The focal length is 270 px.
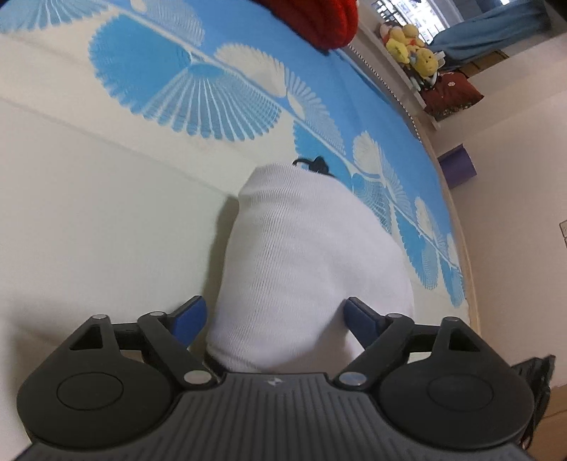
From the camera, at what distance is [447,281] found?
0.669m

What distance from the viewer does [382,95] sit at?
0.901 meters

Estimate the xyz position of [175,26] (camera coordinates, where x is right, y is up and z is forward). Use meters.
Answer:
(-0.142, 0.295, 0.260)

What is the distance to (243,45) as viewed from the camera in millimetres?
355

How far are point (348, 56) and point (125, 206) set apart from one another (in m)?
1.032

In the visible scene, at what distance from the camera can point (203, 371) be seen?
6.2 cm

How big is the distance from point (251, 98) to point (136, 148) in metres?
0.194

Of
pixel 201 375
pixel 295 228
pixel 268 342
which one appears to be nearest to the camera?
pixel 201 375

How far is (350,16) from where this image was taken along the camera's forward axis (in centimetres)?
50.4

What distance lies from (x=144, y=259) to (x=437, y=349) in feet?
0.535

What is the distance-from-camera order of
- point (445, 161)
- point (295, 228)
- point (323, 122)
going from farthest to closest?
point (445, 161)
point (323, 122)
point (295, 228)

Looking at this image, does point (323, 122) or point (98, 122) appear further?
point (323, 122)

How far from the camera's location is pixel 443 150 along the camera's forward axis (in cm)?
126.2

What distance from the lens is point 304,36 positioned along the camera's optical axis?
58.6 cm

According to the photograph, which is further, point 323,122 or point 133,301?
point 323,122

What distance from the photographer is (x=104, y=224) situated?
0.465 ft

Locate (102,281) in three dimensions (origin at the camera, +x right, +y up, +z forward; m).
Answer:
(-0.103, -0.026, 0.129)

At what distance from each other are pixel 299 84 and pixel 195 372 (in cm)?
49.6

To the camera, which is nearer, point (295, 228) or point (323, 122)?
point (295, 228)

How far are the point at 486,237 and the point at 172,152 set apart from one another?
150.2 centimetres

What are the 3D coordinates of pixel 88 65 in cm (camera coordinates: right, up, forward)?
(-18.1, 16.5, 16.2)

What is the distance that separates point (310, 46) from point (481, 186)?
48.98 inches

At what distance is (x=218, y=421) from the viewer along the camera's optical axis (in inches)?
1.75
